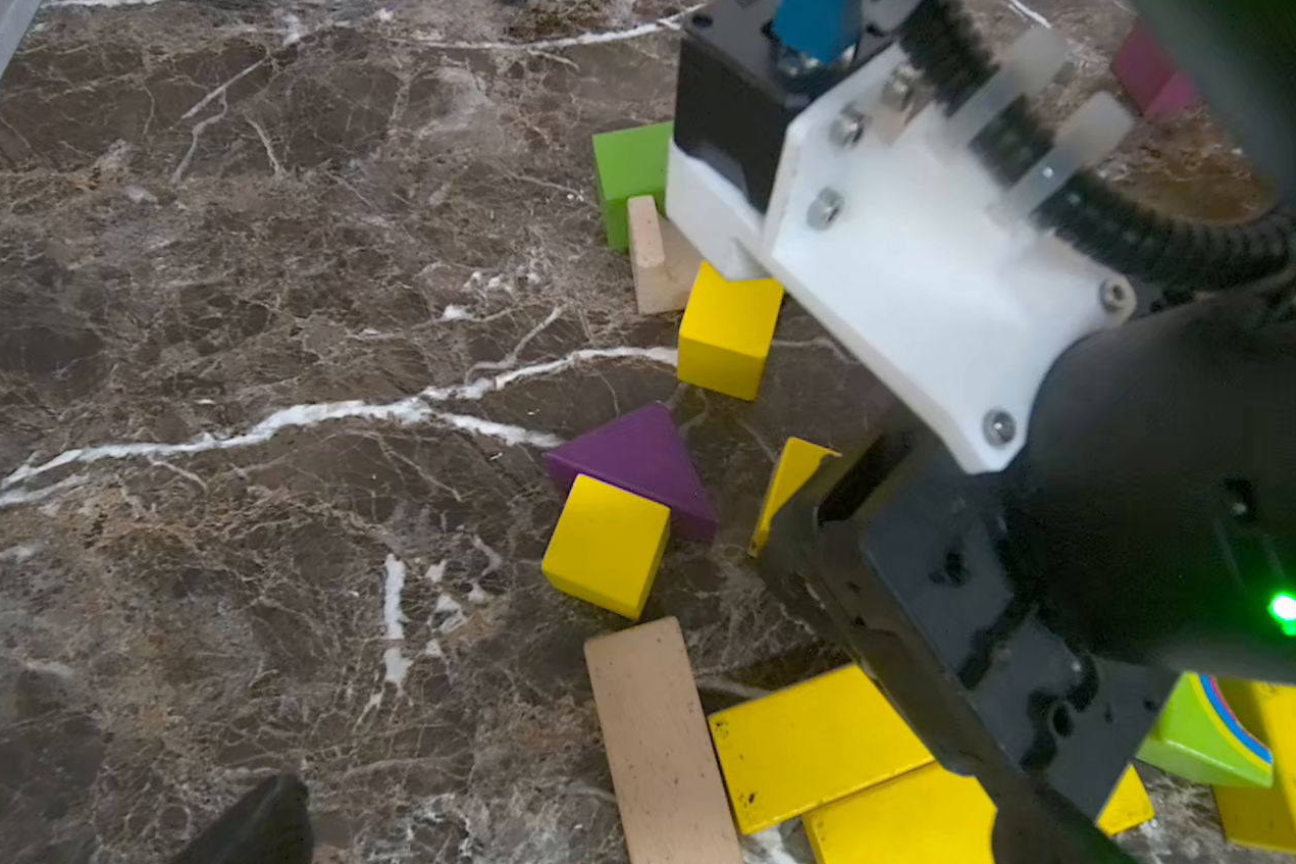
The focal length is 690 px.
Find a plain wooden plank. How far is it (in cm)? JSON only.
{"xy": [674, 813], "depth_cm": 18.8}
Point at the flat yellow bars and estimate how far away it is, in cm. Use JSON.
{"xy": [894, 832], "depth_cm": 18.5}
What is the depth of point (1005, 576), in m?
0.121
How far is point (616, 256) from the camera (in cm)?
27.3
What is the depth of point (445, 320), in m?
0.263
